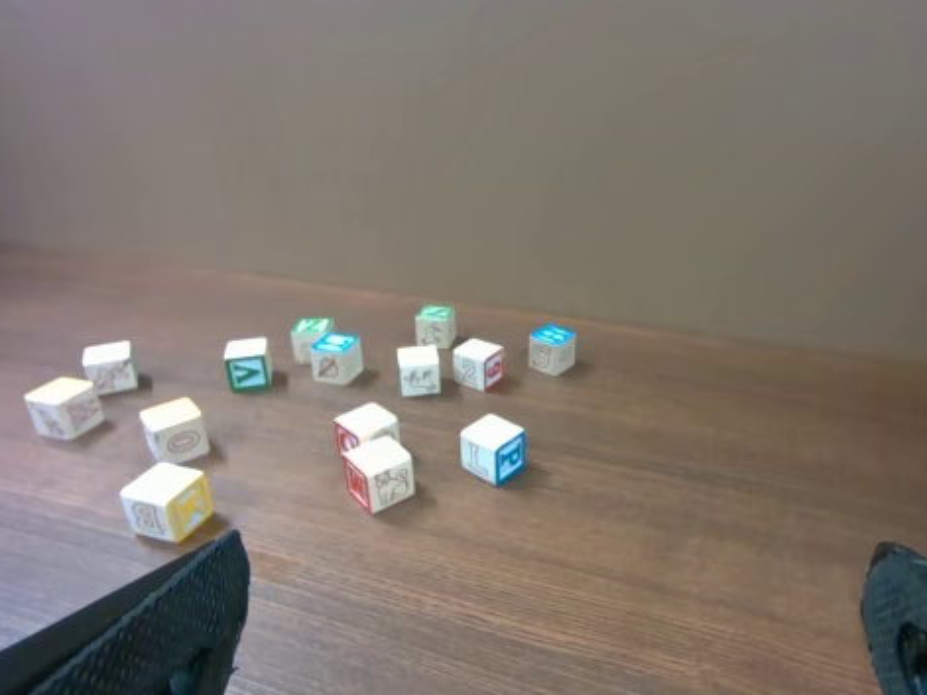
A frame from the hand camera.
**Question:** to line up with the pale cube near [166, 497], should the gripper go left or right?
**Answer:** left

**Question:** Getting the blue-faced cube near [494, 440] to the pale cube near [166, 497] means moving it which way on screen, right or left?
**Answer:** left

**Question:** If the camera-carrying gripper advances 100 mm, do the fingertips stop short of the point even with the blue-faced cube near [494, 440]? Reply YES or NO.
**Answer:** YES

